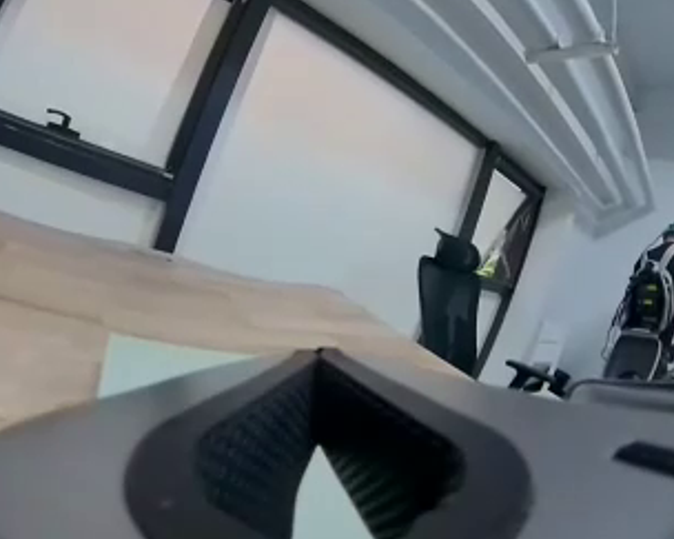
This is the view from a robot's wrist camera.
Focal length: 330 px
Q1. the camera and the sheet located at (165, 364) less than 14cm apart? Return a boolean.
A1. false

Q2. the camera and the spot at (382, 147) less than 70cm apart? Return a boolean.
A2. false

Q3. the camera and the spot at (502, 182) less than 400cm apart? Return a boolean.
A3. true

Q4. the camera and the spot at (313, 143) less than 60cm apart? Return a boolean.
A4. false

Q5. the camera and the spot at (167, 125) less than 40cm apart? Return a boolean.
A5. false

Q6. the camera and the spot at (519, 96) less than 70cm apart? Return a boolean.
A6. false

